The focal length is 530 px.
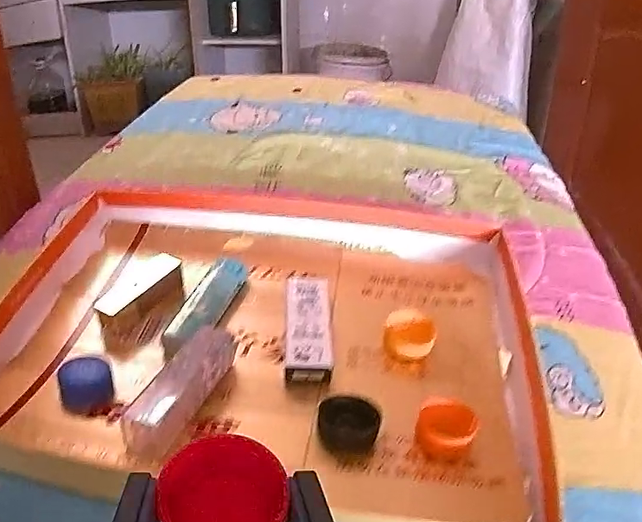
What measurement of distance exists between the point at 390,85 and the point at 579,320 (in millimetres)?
513

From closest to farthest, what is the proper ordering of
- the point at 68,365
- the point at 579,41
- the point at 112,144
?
the point at 68,365 → the point at 112,144 → the point at 579,41

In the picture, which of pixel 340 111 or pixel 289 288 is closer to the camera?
pixel 289 288

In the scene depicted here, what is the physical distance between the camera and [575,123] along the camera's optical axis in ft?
3.419

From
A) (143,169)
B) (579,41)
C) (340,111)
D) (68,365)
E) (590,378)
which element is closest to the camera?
(68,365)

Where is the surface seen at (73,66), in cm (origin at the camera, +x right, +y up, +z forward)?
(-94.0, 81.6, 185.9)

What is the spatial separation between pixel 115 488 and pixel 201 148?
1.326 ft

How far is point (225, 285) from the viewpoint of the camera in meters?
0.320

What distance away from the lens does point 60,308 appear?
313 millimetres

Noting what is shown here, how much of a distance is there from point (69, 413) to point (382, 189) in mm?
323

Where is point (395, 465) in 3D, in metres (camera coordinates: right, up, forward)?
(0.035, -0.089, 0.224)

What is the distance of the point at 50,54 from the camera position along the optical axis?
1.886 meters

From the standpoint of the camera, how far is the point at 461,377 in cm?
28.1

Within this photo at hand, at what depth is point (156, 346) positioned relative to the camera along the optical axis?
28.7 cm

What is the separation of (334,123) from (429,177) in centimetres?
15.8

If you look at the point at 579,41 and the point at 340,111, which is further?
the point at 579,41

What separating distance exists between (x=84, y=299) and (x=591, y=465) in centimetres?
32.2

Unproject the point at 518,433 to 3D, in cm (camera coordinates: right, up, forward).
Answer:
(10.2, -8.1, 24.4)

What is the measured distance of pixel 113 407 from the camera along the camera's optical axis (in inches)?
9.51

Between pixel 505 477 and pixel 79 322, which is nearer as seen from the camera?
pixel 505 477

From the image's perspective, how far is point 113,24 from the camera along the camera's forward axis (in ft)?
6.413

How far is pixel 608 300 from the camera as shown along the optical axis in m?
0.361

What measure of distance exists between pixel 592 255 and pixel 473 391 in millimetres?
216
